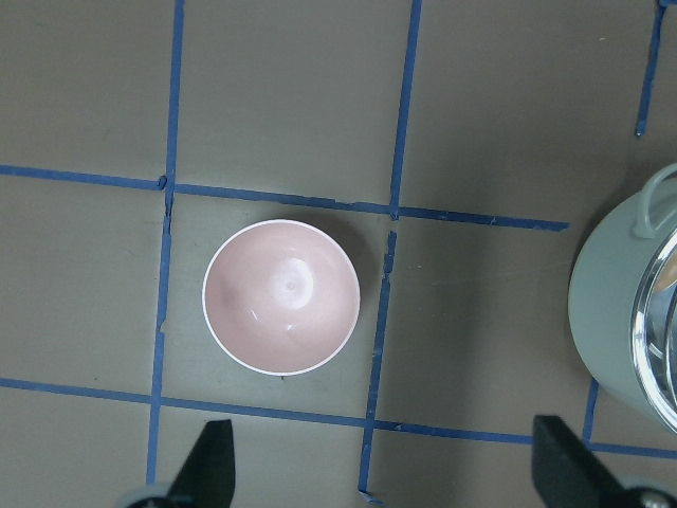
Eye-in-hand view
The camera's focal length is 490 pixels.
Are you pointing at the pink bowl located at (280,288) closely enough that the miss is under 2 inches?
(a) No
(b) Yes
a
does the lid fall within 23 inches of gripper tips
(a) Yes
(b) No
a
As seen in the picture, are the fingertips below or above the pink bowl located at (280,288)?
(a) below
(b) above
a
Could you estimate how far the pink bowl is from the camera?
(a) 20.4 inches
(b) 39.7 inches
a
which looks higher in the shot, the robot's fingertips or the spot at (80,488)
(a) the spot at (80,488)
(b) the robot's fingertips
b
